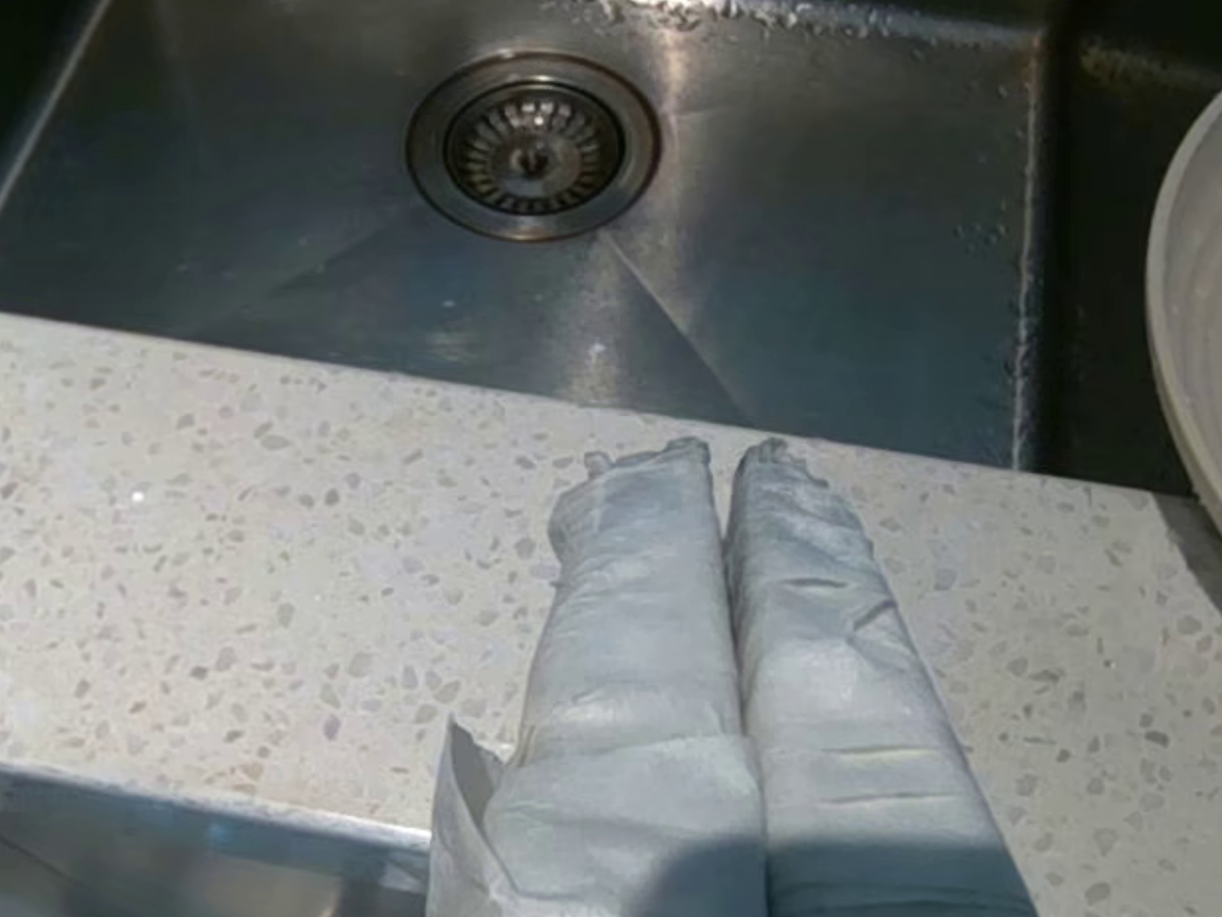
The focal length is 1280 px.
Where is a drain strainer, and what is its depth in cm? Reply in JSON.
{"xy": [535, 129], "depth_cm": 58.6}
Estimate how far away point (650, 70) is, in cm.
60.0
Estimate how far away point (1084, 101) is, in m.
0.52
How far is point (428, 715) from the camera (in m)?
0.24
